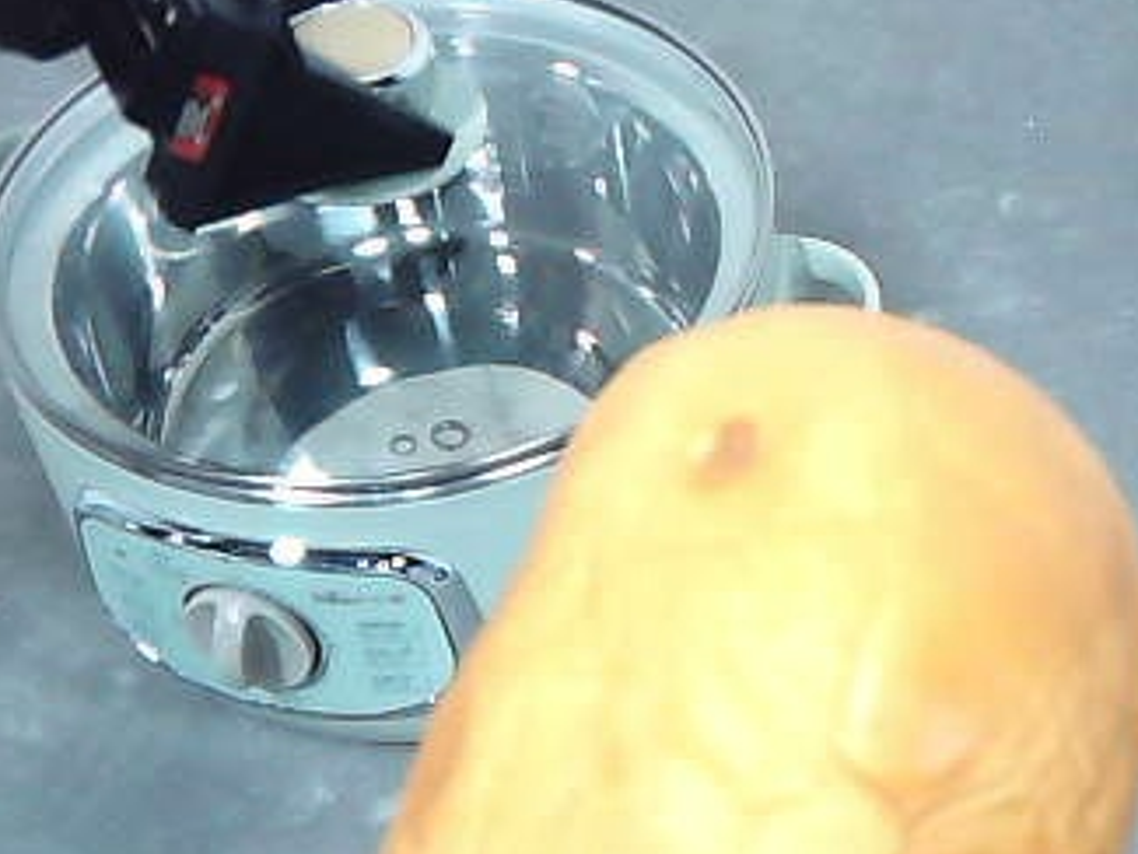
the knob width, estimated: 3.7 cm
